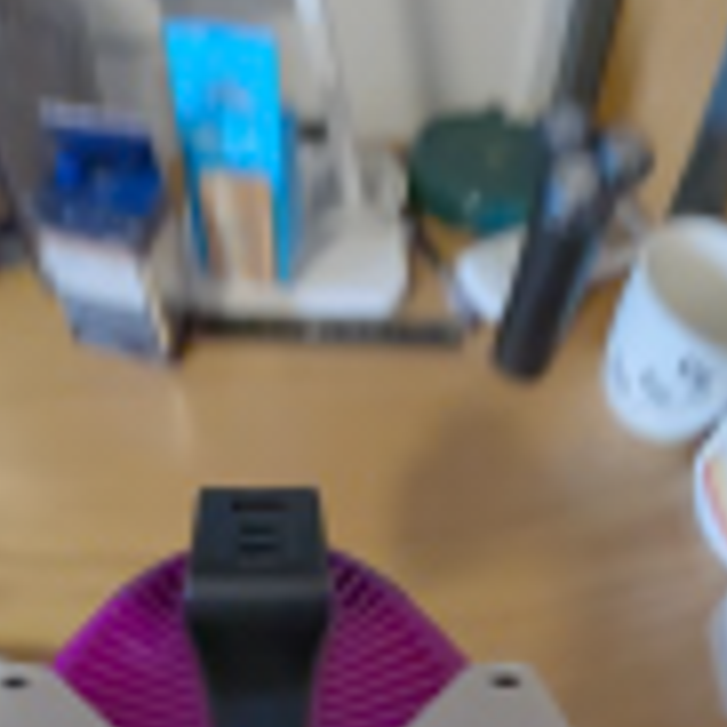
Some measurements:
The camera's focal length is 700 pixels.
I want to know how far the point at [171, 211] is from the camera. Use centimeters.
34.0 centimeters.

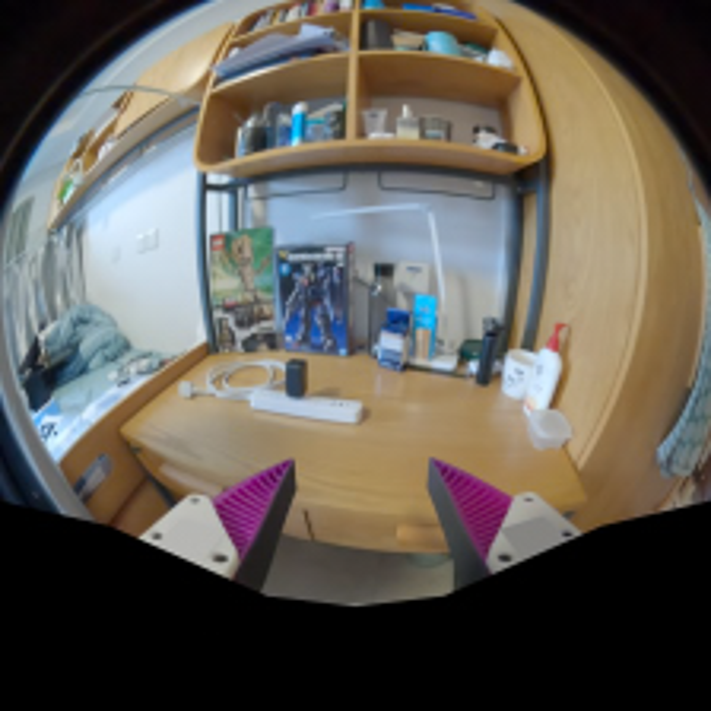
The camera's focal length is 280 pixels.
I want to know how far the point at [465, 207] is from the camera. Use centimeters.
69.5 centimeters.

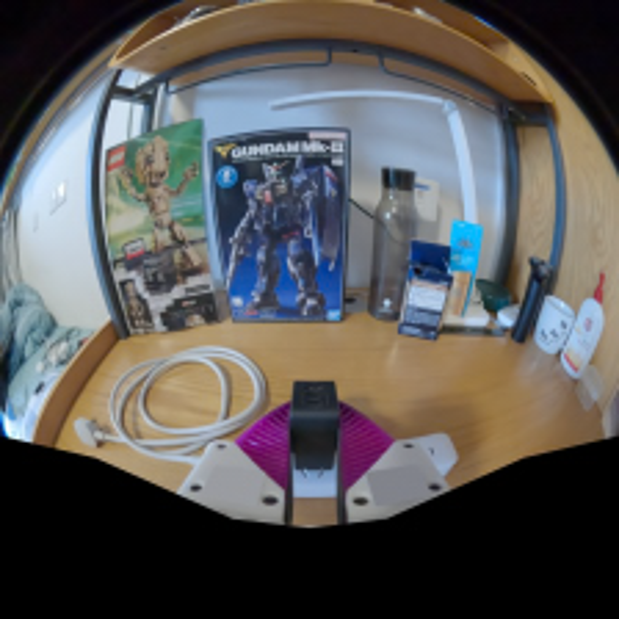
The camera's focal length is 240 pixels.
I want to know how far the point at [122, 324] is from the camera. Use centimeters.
35.5 centimeters.

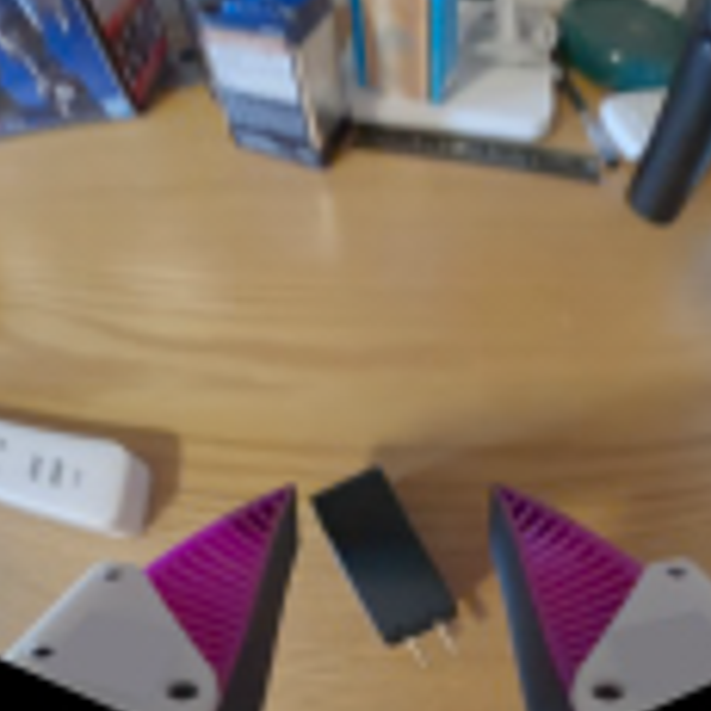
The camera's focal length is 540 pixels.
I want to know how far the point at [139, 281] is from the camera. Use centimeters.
29.6 centimeters.

